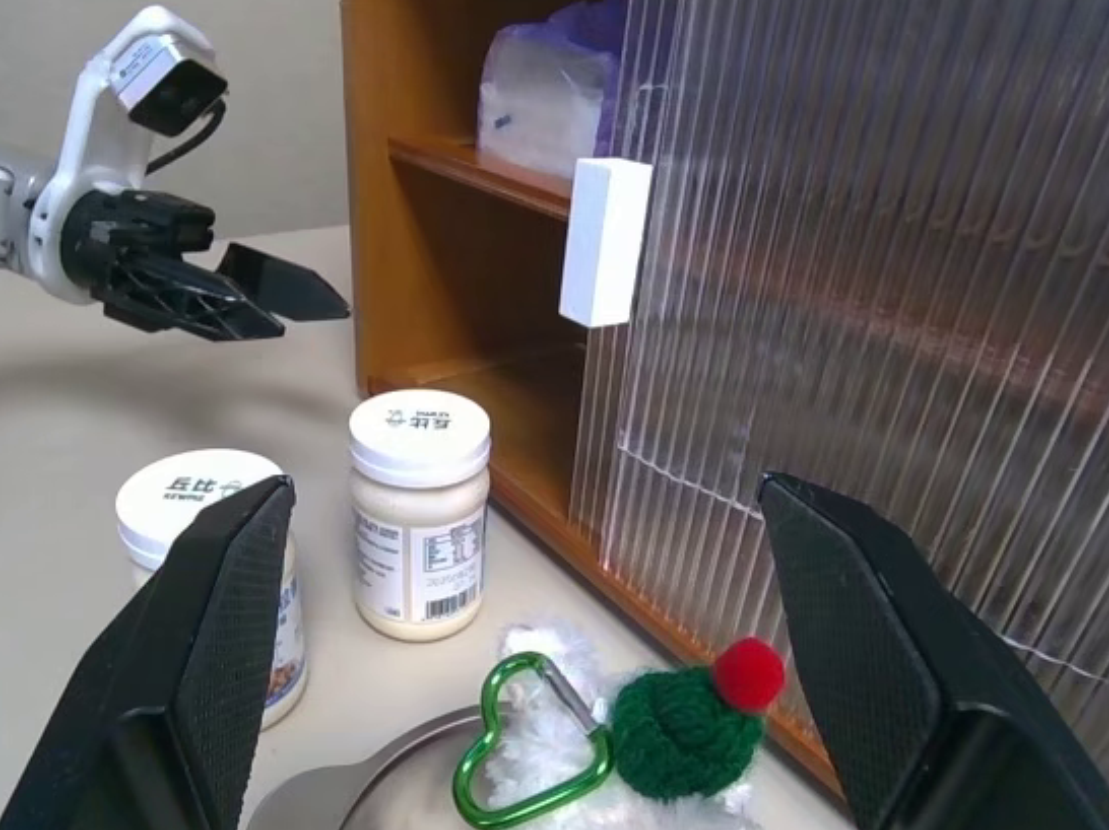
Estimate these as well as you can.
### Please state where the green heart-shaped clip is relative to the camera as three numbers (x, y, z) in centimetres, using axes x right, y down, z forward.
(2.8, 8.0, 19.4)

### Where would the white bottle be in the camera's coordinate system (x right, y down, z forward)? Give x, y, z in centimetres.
(-1.6, -0.5, 30.4)

